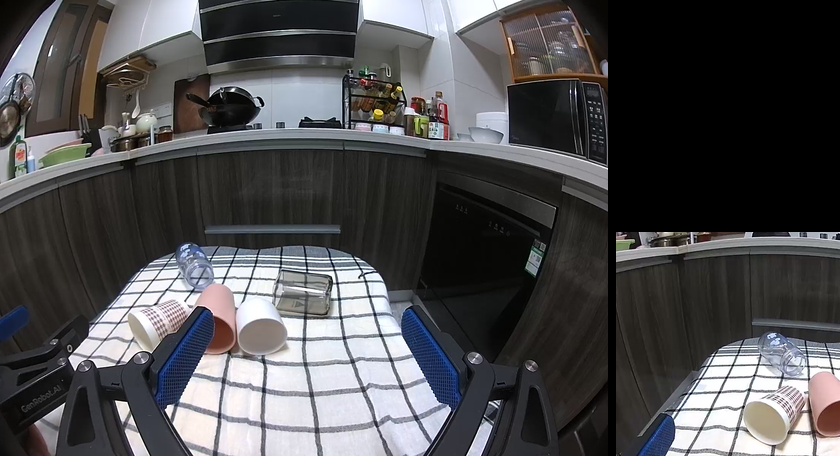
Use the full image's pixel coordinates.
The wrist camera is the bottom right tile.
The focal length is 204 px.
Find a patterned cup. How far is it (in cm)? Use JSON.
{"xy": [774, 414], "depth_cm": 25.9}
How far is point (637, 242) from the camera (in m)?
1.02
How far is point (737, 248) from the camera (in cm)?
80.9
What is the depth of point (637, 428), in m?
0.71
